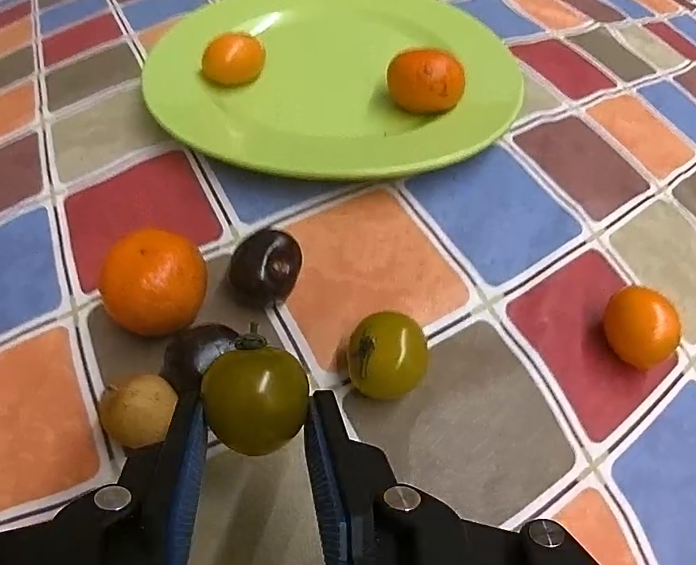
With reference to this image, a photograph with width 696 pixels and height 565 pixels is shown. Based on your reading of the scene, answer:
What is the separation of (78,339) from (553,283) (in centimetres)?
19.8

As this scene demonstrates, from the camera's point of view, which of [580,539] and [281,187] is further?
[281,187]

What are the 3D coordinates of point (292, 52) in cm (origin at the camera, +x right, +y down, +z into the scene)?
(-3.1, -14.5, 28.3)

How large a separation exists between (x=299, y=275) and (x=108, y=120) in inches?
6.50

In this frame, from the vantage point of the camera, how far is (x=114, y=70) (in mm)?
282

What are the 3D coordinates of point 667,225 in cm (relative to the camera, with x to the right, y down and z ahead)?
(17.7, -2.9, 22.6)

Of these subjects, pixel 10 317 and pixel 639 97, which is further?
pixel 639 97

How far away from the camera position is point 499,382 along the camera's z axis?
0.173 meters

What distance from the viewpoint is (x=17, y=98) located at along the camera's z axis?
270 mm

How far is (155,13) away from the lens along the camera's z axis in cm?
33.4

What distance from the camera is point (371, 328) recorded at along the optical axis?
0.157 meters

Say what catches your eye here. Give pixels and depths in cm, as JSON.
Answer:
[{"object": "dark plum", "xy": [265, 265], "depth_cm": 17.3}, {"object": "checkered counter", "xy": [487, 219], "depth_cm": 21.7}, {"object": "green tomato", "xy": [254, 400], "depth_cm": 10.8}, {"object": "big orange", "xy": [153, 280], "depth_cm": 15.5}, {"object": "green plate", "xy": [328, 124], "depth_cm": 24.3}]

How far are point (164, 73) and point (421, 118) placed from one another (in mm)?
147

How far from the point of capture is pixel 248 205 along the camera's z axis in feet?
0.703

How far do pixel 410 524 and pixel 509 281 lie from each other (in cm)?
14.2

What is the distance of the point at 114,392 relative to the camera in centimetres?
13.9

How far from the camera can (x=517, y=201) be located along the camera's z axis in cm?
22.5

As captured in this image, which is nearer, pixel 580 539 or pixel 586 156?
pixel 580 539
